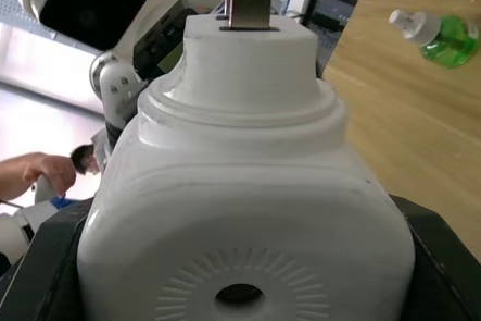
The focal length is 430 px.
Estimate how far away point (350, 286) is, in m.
0.068
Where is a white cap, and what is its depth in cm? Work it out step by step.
Pixel: (420, 27)
Opposite edges: (390, 17), (437, 33)
Size in pixels = √((437 − 390)² + (33 − 17)²) = 50 px
Actual size ≈ 4.5 cm
Depth = focal length × actual size / size in pixels = 430 × 4.5 / 50 = 38.7 cm
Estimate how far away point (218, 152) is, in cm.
6.5
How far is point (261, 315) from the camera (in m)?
0.074
